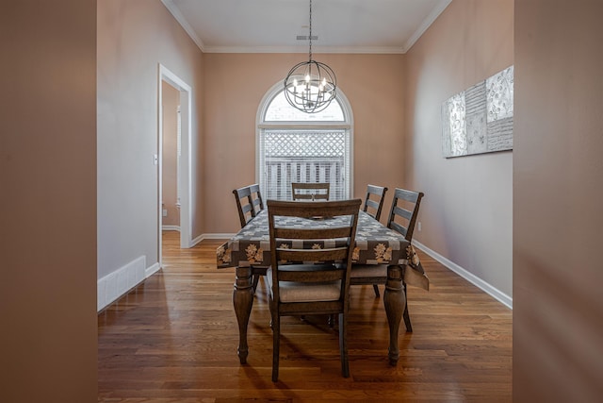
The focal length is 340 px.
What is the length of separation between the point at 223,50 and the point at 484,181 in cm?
417

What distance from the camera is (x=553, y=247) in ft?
3.38

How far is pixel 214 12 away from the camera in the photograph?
4.09m

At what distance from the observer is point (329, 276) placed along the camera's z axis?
5.45 feet

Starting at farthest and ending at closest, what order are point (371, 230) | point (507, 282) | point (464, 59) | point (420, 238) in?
point (420, 238), point (464, 59), point (507, 282), point (371, 230)

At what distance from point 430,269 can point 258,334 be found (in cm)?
223

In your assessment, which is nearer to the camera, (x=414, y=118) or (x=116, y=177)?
(x=116, y=177)

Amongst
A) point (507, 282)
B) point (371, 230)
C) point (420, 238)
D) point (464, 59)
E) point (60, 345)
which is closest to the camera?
point (60, 345)

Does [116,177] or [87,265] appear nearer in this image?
[87,265]

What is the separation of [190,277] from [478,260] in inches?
108

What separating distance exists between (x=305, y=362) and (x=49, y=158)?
1551 millimetres

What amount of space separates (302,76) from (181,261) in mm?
3262

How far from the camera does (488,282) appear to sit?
2.93m

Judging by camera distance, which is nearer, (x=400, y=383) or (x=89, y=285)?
(x=89, y=285)

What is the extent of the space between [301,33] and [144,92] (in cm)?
242

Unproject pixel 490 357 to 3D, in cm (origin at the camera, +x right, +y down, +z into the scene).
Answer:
(106, 87, 191)

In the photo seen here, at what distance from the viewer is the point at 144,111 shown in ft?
10.8

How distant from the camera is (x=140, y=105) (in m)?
3.22

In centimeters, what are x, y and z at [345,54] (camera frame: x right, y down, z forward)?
(67, -226, 522)

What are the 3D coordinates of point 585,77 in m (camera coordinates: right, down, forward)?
(0.76, -0.33, 0.91)

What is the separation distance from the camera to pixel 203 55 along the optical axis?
521cm

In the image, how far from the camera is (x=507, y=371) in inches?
69.6

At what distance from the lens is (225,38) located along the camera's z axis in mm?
4875
